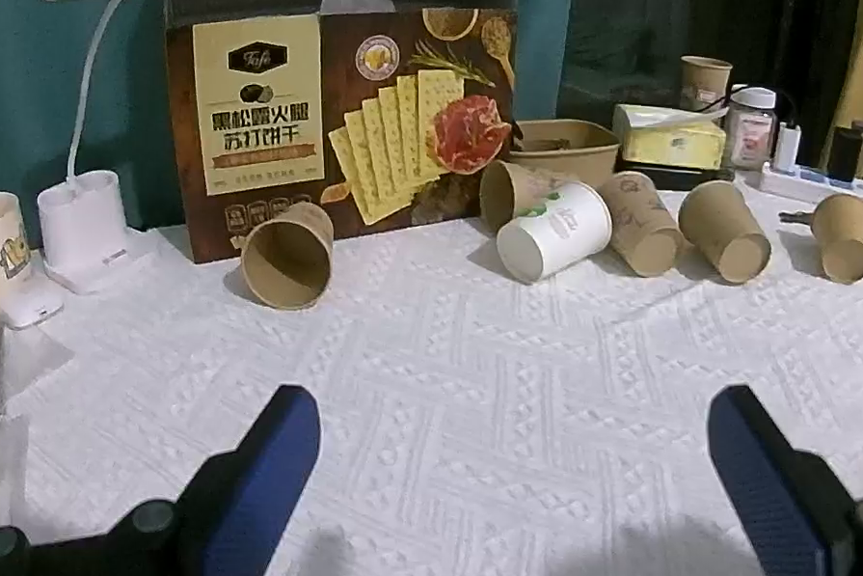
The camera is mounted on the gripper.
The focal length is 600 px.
If a person looks straight into the lens, is the white cup at x=568, y=226 on their left side relative to the brown paper cup at x=718, y=222? no
If the robot grabbed the white cup at x=568, y=226 when it meant to grab the brown paper cup at x=718, y=222, did it err to the left or right? left
